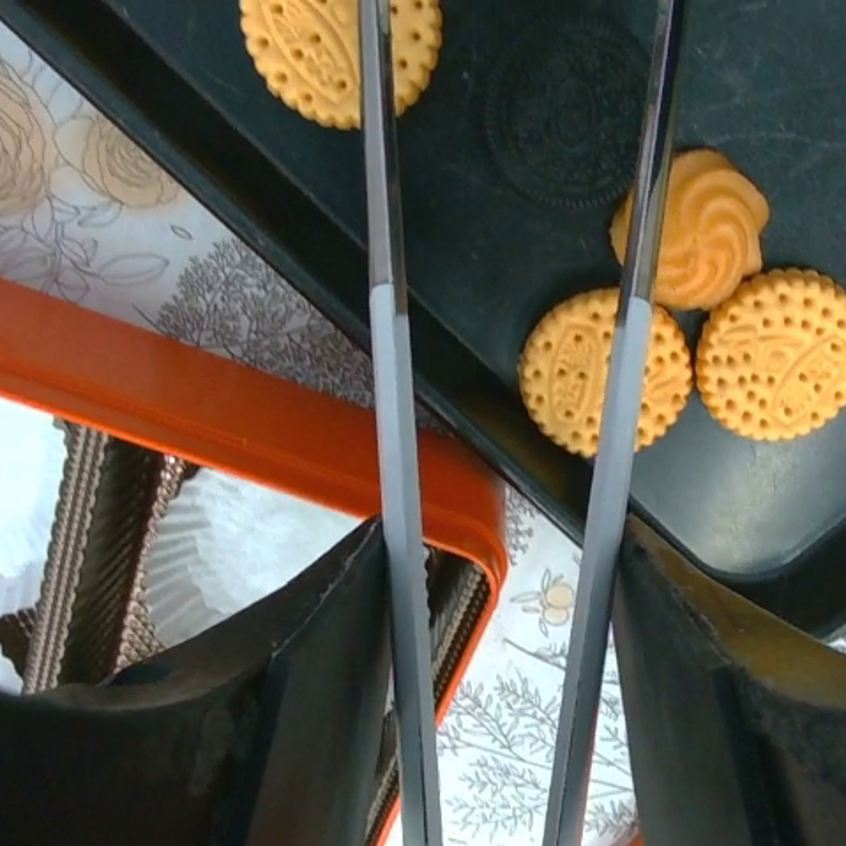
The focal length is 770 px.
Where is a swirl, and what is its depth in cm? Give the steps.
Position in the image: (705, 228)
Endpoints: (704, 308), (723, 156)
Size in the image = √((723 − 704)² + (308 − 156)²) = 153 px
Actual size ≈ 4.0 cm
Distance from the camera = focal length × actual size / size in the image = 770 × 4.0 / 153 = 20.1 cm
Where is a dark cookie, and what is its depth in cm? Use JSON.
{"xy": [567, 110], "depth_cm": 19.6}
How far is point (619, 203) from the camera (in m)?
0.208
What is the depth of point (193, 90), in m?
0.197
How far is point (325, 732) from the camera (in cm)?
9.1
